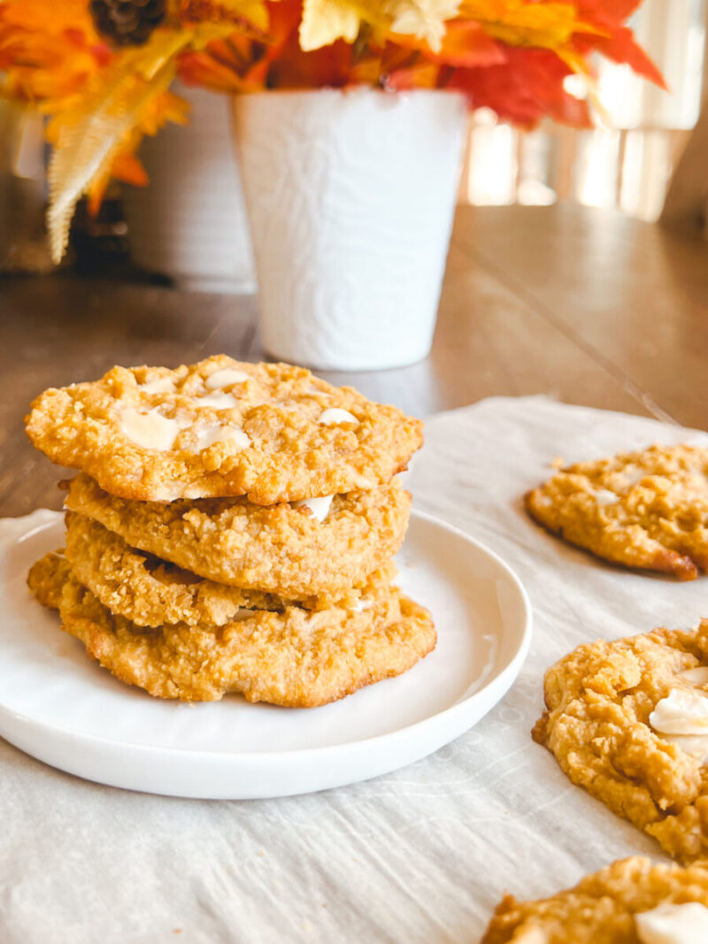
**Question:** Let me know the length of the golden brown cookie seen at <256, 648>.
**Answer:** 86 mm

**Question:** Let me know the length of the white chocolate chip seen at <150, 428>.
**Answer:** 14 mm

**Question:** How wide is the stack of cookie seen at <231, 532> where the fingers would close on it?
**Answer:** 85 mm

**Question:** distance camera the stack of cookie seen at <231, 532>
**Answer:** 322 mm

